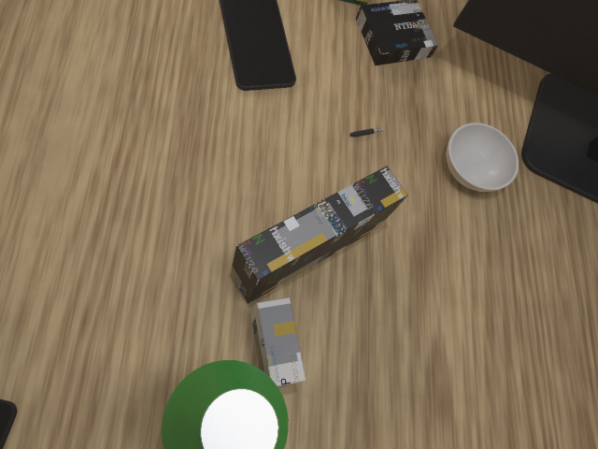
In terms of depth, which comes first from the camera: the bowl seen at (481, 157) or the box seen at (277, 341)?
Should be the box.
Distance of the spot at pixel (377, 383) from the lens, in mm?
Somewhere near 514 millimeters.
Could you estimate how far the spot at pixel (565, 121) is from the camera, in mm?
Approximately 671 millimeters.
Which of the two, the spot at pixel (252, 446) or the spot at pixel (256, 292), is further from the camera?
The spot at pixel (256, 292), by depth.
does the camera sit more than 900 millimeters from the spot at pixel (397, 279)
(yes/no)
No
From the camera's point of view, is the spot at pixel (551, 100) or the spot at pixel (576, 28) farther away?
That would be the spot at pixel (551, 100).
